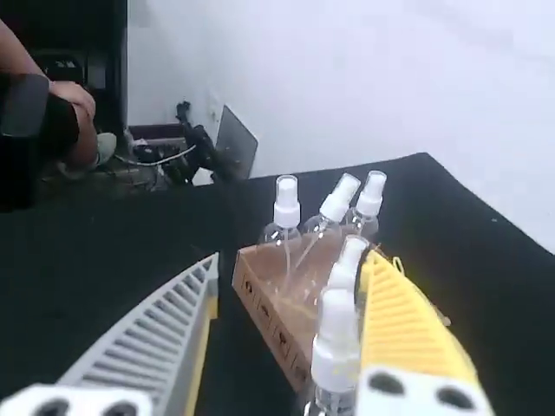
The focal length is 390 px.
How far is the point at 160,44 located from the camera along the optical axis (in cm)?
174.3

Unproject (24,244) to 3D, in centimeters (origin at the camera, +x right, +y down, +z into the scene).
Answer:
(-24.5, 4.1, 40.1)

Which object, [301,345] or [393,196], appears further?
[393,196]

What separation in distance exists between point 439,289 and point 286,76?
87.4cm

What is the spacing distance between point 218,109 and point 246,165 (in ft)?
1.054

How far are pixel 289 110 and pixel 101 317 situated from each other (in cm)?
96.3

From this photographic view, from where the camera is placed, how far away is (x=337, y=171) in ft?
2.081

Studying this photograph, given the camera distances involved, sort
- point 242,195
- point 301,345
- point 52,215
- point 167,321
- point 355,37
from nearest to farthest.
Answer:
point 167,321 < point 301,345 < point 52,215 < point 242,195 < point 355,37

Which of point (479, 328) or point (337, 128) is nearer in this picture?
point (479, 328)

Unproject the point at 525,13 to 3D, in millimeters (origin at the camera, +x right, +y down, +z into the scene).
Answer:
(401, -295, 607)

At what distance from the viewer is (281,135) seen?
49.88 inches

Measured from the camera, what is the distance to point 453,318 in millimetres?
457

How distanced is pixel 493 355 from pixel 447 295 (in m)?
0.080

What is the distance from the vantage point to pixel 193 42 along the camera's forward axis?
169.2cm

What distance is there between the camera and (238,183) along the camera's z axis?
55.3 cm

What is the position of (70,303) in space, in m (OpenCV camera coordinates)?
(-0.180, 0.091, 0.363)

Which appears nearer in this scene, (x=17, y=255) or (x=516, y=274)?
(x=17, y=255)

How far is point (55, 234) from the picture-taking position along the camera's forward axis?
1.375ft

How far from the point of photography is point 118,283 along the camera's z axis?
0.391m

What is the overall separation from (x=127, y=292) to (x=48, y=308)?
67 millimetres

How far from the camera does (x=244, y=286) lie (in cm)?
39.2

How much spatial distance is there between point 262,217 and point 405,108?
0.488m

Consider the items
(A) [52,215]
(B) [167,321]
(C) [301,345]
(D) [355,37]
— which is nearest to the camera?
(B) [167,321]
